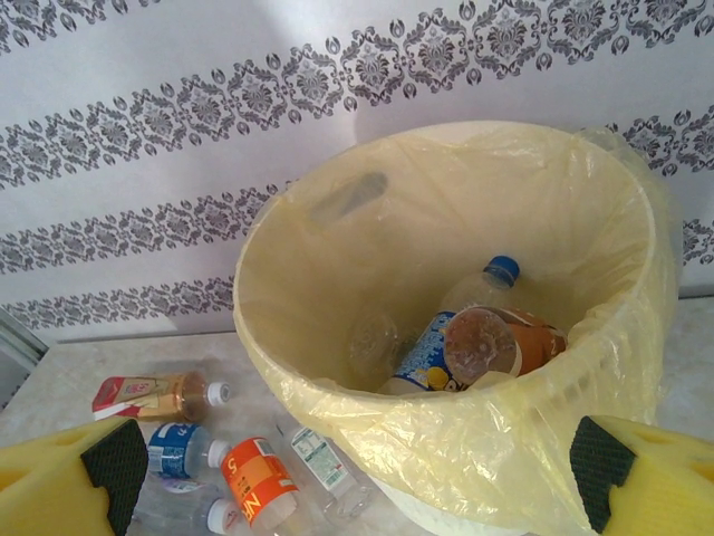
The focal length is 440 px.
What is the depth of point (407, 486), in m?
0.22
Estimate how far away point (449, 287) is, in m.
0.47
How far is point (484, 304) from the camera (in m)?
0.43
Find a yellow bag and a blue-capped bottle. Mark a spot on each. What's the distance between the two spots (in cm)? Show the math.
Yellow bag: pixel (335, 246), depth: about 39.8 cm
Blue-capped bottle: pixel (480, 293), depth: about 42.9 cm
Offset across the image: about 14.7 cm
Depth offset = 42.9 - 39.8 = 3.1 cm
Straight-line distance = sqrt(offset across the image^2 + depth offset^2) = sqrt(14.7^2 + 3.1^2) = 15.0 cm
